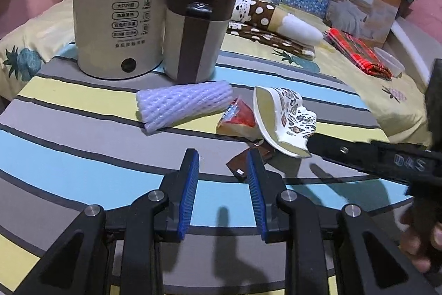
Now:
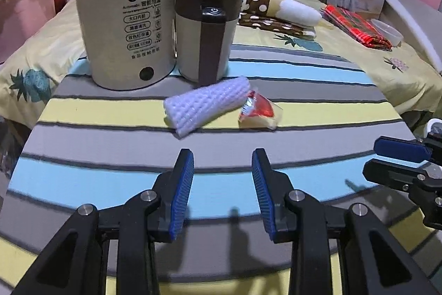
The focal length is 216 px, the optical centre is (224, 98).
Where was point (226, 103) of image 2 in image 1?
[203, 105]
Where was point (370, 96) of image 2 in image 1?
[362, 121]
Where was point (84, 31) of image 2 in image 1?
[75, 13]
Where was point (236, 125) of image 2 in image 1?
[213, 130]
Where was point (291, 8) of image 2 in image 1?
[293, 25]
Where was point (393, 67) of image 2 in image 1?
[391, 96]
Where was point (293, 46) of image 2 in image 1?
[290, 63]
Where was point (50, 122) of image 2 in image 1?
[27, 98]
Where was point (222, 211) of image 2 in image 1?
hidden
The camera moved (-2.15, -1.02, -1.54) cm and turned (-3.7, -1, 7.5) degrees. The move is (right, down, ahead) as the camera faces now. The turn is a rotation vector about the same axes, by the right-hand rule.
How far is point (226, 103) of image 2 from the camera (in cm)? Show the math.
In image 1: (203, 105)
Lens distortion: small
Corrected for the turn = (203, 105) rotated by (3.7, 1, -7.5) degrees = (207, 94)
Disparity in x = 207 - 226 = -19 px
Pixels from centre = 207 - 224 = -17 px
Depth = (focal length * move right - pixels from centre * move ahead) / disparity = (216 * (-2.15) - (-17) * (-1.54)) / (-19) = (-464.4 - 26.18) / (-19) = -490.58 / (-19) = 25.8 cm
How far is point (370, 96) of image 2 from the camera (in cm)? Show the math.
In image 1: (362, 121)
Lens distortion: too large to triangulate
Depth ~ 34.2 cm
